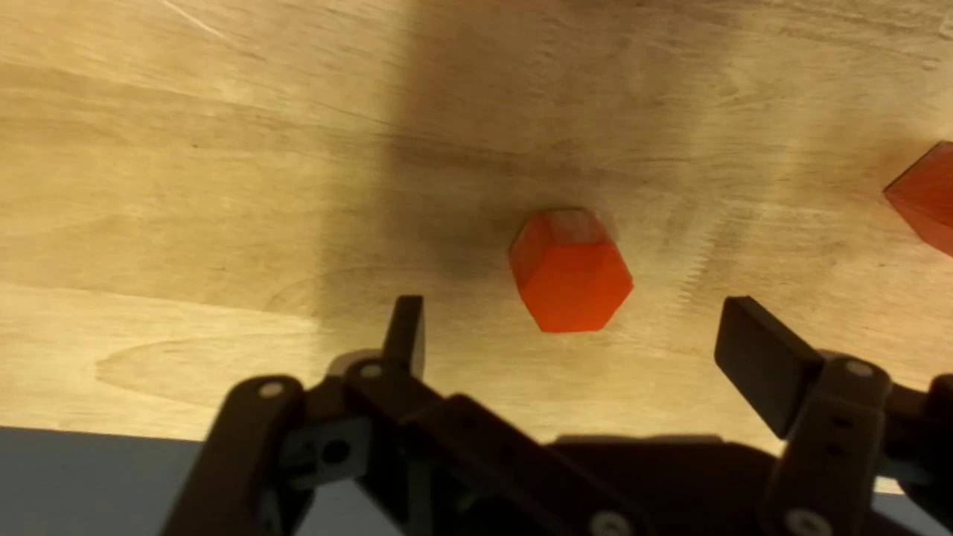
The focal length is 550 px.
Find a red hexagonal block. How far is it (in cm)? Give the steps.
Position in the image: (567, 265)
Edges: (537, 213), (599, 329)
Size in the image = √((599 − 537)² + (329 − 213)²) = 132 px
Real size ≈ 4.5 cm
Depth = focal length × real size ÷ size in the image = 550 × 4.5 ÷ 132 = 18.8 cm
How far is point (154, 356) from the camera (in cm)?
21.2
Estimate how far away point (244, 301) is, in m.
0.205
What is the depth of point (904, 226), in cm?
21.6
